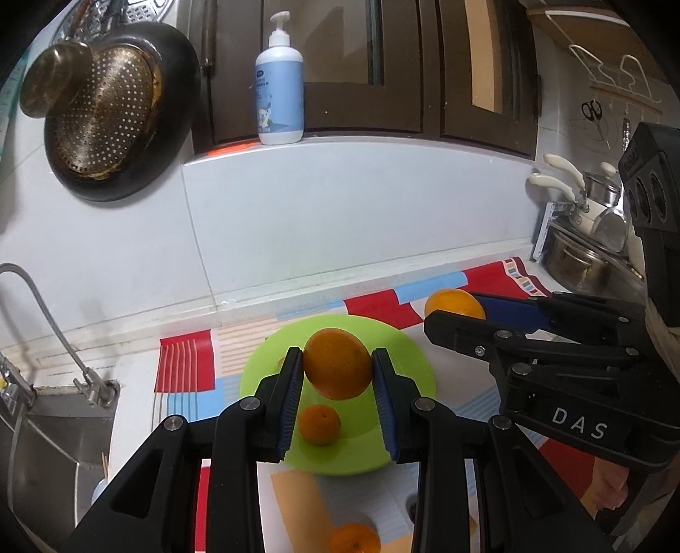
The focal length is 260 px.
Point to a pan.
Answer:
[106, 115]

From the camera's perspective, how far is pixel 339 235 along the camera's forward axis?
0.36 m

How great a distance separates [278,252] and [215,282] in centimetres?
9.8

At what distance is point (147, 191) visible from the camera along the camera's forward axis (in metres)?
0.23

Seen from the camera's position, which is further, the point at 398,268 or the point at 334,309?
the point at 398,268

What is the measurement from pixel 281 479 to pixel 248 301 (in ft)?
0.79

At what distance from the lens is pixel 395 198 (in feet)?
1.17

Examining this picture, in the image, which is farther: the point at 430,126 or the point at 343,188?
the point at 430,126

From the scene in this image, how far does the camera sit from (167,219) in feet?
0.87

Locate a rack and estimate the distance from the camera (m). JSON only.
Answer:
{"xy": [542, 232], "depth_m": 0.478}

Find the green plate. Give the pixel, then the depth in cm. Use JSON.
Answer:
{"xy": [408, 353], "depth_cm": 30.6}

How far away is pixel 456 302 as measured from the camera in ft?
0.43

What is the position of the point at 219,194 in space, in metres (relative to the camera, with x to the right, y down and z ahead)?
(-0.140, -0.112, 0.274)

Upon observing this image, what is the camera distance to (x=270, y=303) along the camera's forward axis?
0.36 meters

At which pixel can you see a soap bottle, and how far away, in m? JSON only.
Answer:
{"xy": [279, 85], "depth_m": 0.229}

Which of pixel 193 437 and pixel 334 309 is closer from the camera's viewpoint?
pixel 193 437

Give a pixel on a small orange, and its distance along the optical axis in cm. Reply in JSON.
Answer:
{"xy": [320, 424], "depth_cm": 21.3}

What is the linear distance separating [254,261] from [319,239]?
0.09m

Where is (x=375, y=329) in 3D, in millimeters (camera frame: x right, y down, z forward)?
(51, 54, 342)

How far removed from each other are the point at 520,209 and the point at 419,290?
1.081 feet

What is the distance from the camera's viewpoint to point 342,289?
0.39 m

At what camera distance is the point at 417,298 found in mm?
417
